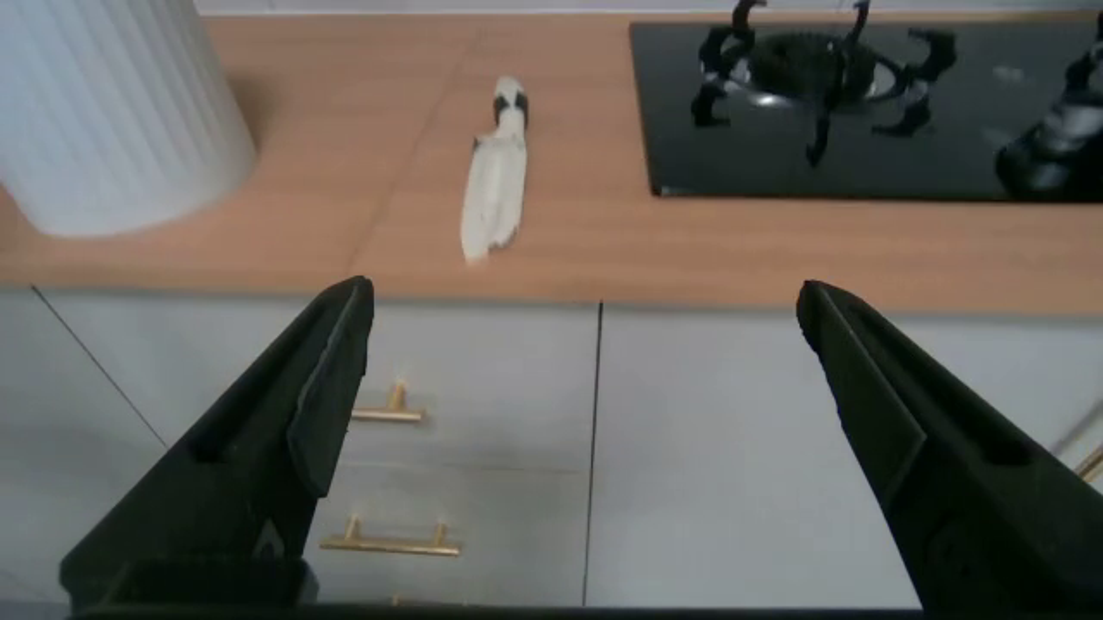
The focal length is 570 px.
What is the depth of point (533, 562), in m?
0.755
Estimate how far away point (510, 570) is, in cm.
78.0
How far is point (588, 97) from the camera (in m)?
0.499
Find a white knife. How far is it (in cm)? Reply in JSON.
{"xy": [500, 157], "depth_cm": 39.8}
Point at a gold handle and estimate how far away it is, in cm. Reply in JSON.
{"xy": [350, 543], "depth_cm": 67.6}
